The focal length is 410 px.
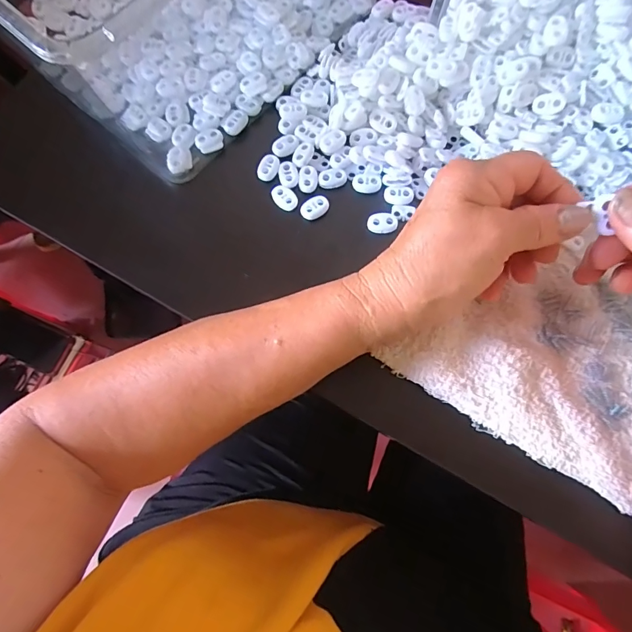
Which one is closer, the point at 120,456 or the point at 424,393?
the point at 120,456

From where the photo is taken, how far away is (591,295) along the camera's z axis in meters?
0.28

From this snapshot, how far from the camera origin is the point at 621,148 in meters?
0.31

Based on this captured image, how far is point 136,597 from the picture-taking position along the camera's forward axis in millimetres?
194

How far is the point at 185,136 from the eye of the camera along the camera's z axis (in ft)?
1.09

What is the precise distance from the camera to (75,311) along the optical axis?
1084 mm

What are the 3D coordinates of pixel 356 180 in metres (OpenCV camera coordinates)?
(0.031, -0.106, 0.322)

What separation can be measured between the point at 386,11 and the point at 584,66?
169 millimetres

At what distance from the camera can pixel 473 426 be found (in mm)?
271

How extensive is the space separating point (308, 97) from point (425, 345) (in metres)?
0.22

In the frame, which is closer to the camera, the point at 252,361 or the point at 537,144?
the point at 252,361

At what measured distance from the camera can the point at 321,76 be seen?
346mm

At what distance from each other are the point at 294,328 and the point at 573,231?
0.532 feet

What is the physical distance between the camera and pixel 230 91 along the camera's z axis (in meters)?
0.34

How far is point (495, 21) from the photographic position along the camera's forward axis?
30.6 centimetres

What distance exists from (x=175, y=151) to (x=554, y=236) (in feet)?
0.91

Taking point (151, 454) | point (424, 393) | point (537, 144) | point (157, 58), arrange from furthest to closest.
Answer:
point (157, 58)
point (537, 144)
point (424, 393)
point (151, 454)

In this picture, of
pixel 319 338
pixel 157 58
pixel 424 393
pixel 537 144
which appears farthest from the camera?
pixel 157 58

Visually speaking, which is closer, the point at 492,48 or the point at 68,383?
the point at 68,383

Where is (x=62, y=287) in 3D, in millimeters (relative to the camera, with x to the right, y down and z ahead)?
(-674, -75, 1088)

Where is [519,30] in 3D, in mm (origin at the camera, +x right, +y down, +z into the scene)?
(156, -218, 313)

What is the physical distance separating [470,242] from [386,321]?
0.192 ft

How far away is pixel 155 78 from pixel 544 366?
375mm
